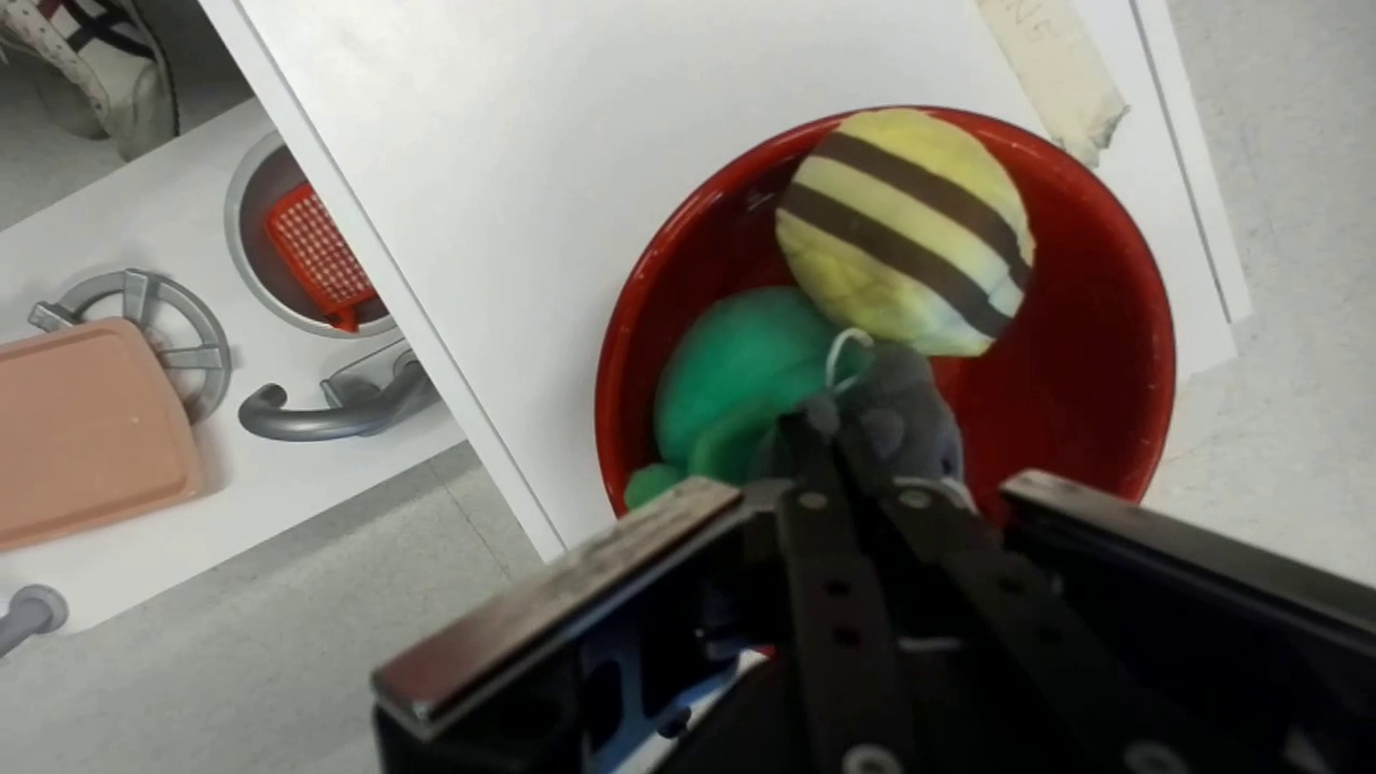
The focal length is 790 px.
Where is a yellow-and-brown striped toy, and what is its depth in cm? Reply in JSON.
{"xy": [903, 231], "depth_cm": 16.4}
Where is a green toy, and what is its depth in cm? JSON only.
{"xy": [742, 364], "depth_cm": 20.6}
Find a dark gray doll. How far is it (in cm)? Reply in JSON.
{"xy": [918, 414], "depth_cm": 18.1}
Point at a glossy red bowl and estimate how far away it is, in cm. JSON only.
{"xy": [1092, 398], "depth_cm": 23.3}
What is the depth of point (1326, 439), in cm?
119.7
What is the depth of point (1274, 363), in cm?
115.8
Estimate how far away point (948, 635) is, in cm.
10.2
